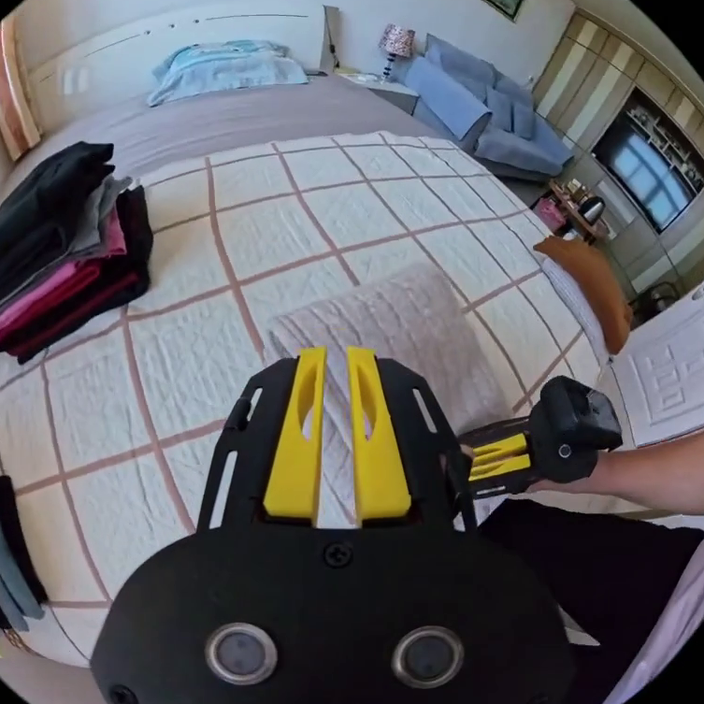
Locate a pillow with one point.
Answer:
[225,69]

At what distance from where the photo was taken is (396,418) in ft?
0.286

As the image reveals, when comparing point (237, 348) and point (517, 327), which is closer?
point (237, 348)

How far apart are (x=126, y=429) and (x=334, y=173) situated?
0.591m

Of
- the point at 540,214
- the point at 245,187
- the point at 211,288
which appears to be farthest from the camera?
the point at 540,214

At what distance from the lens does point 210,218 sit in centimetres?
37.1

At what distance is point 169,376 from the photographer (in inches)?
10.41

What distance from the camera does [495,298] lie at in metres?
0.442

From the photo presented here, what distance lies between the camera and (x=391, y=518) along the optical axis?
0.061 metres

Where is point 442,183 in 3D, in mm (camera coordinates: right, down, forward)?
(241, -428, 576)

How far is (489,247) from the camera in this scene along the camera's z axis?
504mm

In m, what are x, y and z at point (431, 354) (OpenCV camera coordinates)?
(0.107, 0.004, 0.346)

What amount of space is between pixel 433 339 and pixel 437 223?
28.5 cm

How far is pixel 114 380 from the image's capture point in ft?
0.794

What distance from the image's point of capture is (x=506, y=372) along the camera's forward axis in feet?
1.248

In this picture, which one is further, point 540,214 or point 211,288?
point 540,214

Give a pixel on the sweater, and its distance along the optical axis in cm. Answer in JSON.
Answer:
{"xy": [398, 317], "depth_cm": 35.0}

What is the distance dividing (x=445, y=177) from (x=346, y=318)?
0.569 m

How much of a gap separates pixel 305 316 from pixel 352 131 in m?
0.675

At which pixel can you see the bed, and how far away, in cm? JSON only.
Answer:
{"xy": [249, 223], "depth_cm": 38.1}
